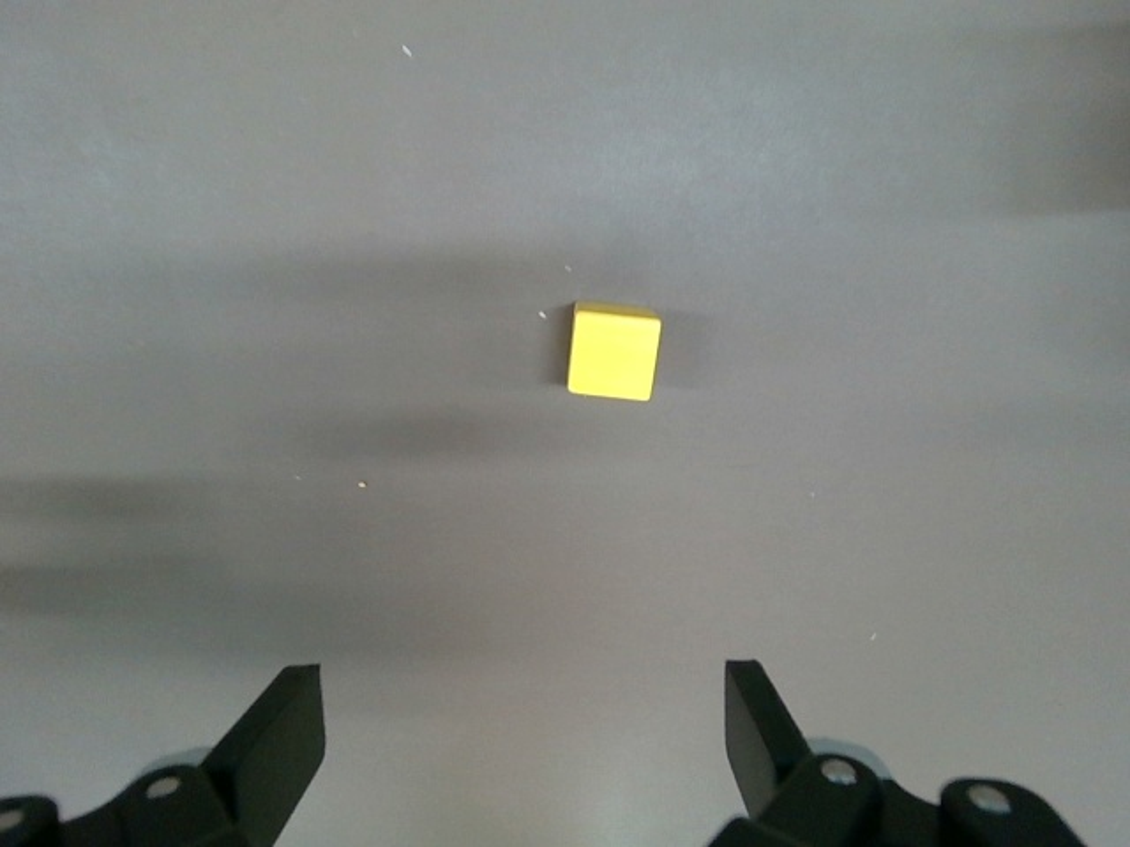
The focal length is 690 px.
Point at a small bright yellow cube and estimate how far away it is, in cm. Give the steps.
Pixel: (613, 353)
Edges: (609, 395), (619, 306)
Apparent size = √((619 - 609)² + (395 - 306)²) = 90 px
Real size ≈ 5.2 cm
Distance = focal length · real size / apparent size = 690 · 5.2 / 90 = 39.9 cm
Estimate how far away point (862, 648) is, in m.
0.509
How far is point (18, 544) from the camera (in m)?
0.493
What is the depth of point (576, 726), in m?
0.534
